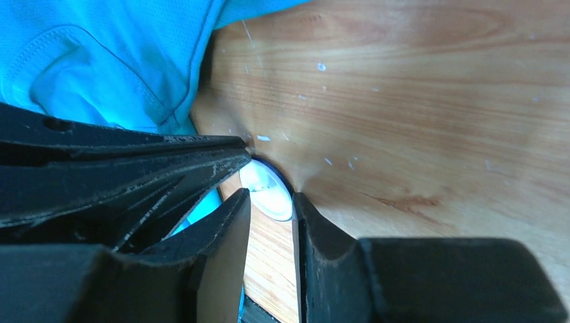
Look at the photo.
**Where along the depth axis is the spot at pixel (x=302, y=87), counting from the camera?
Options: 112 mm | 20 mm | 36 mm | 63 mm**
112 mm

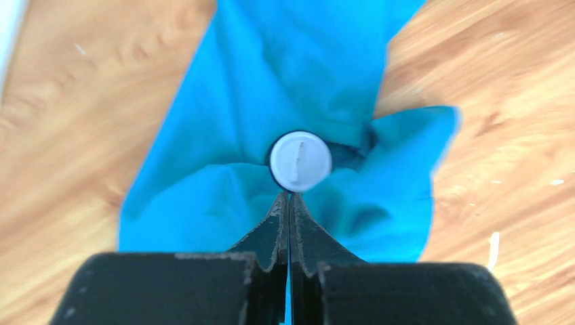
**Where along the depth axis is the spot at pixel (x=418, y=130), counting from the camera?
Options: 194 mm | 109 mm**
194 mm

